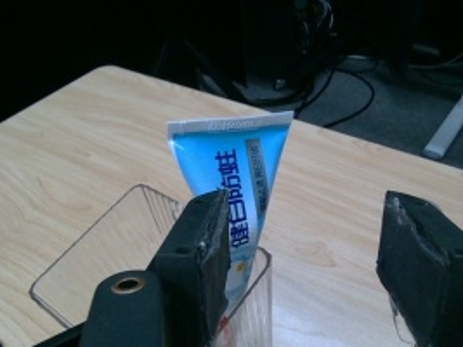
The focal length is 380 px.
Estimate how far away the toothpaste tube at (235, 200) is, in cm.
18.0
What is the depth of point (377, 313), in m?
0.30
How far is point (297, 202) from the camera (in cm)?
38.2
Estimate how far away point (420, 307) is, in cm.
8.3
